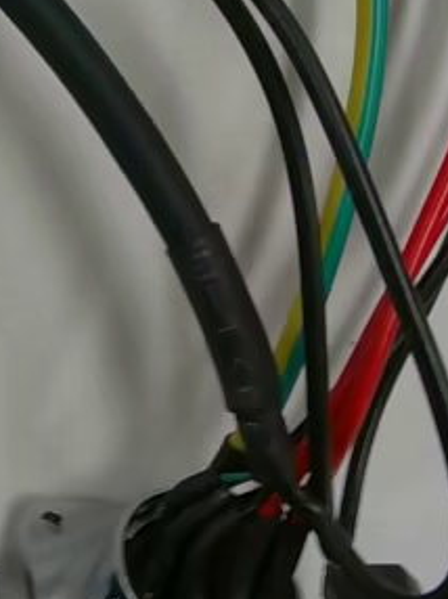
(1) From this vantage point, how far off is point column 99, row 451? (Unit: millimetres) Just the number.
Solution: 100
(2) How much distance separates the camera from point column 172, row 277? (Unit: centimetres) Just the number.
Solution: 9.6
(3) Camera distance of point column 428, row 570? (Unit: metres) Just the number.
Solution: 0.127
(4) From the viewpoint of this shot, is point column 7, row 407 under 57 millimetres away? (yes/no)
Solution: No
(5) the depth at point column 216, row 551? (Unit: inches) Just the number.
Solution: 3.8
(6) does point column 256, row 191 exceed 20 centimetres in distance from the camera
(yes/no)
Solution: No
